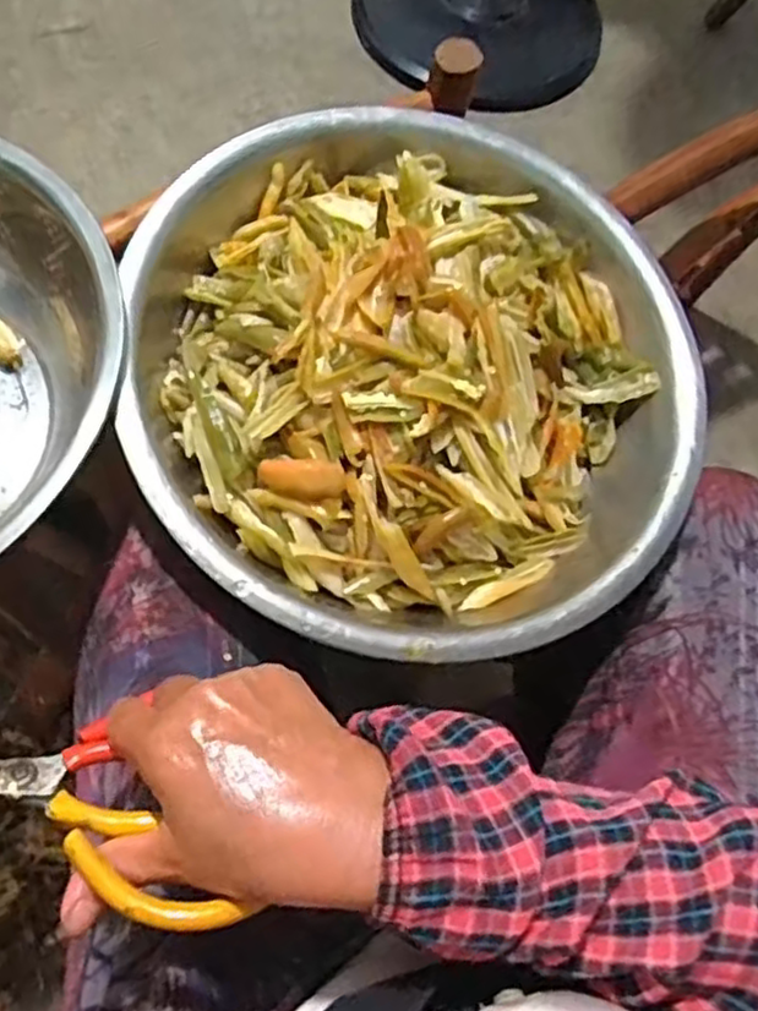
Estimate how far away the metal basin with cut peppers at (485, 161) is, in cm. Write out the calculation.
Endpoints: (115, 405), (708, 405)
Physical size ≈ 37.2 cm
Size in pixels = 708 − 115 = 593 px
Focal length ≈ 820 px
Depth = focal length × physical size / size in pixels = 820 × 37.2 / 593 = 51.4 cm
